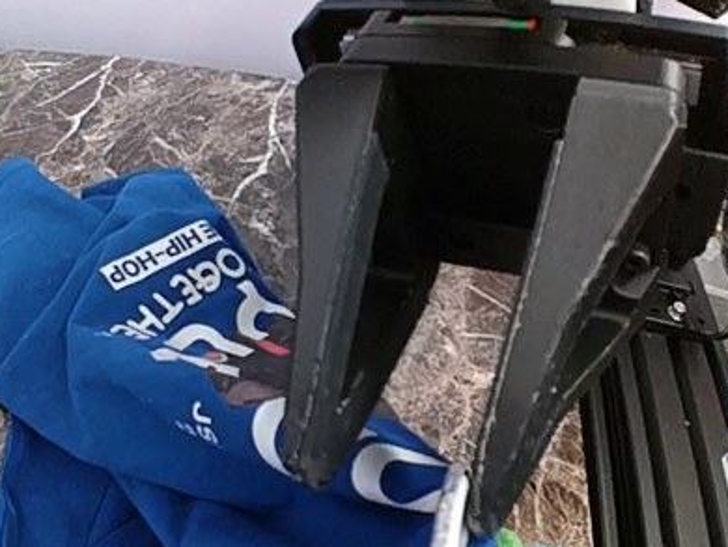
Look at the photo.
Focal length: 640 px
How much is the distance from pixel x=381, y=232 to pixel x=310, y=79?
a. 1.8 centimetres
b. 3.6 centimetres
b. 3.6 centimetres
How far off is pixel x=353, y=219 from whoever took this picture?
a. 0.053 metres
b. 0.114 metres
b. 0.114 metres
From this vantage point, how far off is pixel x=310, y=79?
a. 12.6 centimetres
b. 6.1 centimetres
a. 12.6 centimetres
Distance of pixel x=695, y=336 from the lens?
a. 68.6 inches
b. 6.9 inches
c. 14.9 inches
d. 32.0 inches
c. 14.9 inches
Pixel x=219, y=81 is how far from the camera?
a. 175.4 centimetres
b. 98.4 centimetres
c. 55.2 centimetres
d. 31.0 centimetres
c. 55.2 centimetres
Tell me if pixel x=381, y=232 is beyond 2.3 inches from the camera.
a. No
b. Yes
b. Yes
